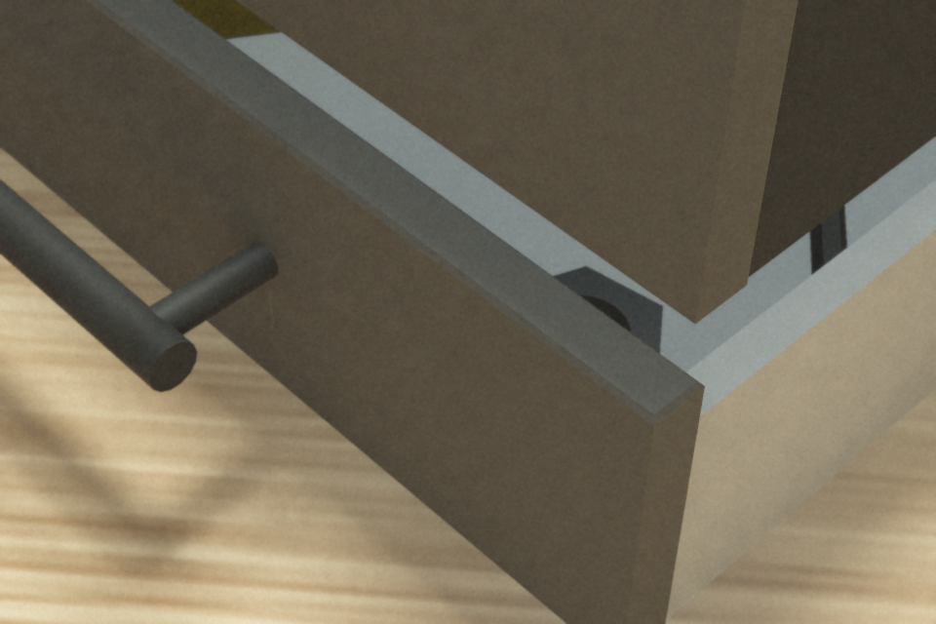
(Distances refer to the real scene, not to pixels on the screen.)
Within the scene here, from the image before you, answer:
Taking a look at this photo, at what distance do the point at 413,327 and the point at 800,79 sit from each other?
0.094m

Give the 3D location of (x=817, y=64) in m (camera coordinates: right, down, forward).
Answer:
(0.050, -0.035, 0.274)

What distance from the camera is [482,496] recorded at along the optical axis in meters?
0.352

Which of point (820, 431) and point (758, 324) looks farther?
point (820, 431)

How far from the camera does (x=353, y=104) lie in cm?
45.1

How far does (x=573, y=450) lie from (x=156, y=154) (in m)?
0.113

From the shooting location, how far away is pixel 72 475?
0.394 meters

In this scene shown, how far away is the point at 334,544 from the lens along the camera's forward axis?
38.3cm

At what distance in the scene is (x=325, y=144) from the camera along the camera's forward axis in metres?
0.340

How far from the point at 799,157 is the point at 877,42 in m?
0.020

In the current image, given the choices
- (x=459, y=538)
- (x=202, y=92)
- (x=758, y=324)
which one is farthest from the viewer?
(x=459, y=538)

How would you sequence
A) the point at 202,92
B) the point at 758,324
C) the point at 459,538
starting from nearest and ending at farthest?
the point at 758,324, the point at 202,92, the point at 459,538

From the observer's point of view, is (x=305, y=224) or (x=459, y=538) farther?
(x=459, y=538)

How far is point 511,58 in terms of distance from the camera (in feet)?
0.945

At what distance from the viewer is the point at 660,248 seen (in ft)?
0.934

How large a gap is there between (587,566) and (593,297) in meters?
0.069

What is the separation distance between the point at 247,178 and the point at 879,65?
4.86 inches

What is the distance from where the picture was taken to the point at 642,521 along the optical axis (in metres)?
0.316

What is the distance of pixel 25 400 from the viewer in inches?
16.04

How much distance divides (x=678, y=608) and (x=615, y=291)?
0.067 meters

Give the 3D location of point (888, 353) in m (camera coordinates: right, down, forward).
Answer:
(0.080, 0.008, 0.364)

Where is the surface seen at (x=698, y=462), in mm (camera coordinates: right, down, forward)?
(39, 25, 325)
